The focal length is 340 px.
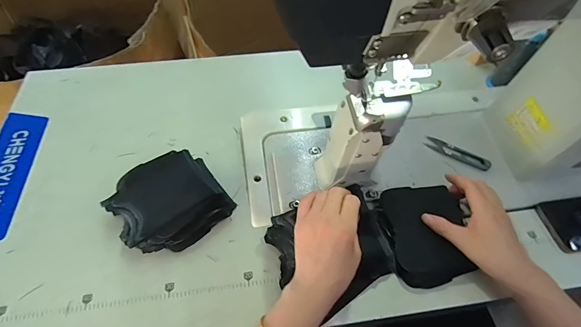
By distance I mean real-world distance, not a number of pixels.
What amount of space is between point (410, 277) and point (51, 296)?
1.489 ft

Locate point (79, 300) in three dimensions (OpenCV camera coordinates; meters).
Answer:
(-0.261, 0.170, 0.417)

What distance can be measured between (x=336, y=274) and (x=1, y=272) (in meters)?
0.43

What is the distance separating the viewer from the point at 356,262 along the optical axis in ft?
1.24

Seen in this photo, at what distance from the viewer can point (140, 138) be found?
0.57 metres

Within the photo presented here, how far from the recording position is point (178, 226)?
43.7 cm

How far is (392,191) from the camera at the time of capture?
46.9 cm

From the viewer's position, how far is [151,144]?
56.3cm

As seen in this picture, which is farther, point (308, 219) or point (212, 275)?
point (212, 275)

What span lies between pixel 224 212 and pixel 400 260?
245mm

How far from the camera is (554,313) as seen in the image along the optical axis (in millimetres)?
361

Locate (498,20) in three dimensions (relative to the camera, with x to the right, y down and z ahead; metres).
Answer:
(0.135, -0.093, 0.218)

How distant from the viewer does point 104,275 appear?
43.4 cm

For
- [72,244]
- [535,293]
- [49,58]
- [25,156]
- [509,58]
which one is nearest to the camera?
[535,293]

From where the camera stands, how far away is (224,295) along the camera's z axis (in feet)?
1.38

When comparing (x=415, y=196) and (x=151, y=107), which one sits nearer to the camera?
(x=415, y=196)

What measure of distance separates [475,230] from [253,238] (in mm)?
284

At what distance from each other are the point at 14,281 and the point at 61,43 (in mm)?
992

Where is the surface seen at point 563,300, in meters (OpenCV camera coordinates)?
(0.297, 0.149, 0.366)

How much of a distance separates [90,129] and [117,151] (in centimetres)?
6.9

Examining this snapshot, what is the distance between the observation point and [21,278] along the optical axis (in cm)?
43.1

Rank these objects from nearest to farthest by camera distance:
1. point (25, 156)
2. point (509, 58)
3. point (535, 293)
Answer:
point (535, 293) < point (25, 156) < point (509, 58)
